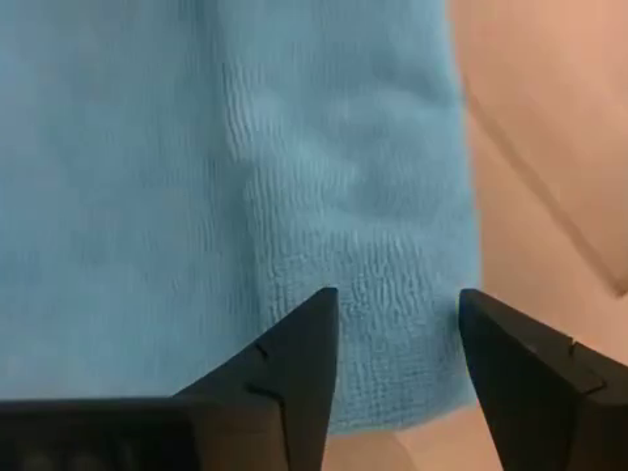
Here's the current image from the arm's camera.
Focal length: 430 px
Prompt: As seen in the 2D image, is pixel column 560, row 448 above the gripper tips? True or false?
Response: False.

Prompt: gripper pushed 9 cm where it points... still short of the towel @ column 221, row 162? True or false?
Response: false

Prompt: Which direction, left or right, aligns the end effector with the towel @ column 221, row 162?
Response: In the photo, the towel @ column 221, row 162 is found to the left of the gripper.

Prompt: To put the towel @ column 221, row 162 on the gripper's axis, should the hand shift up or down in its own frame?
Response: In the gripper frame, the vertical direction toward the towel @ column 221, row 162 is up.

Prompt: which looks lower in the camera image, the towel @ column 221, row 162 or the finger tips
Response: The finger tips are lower in the camera image.

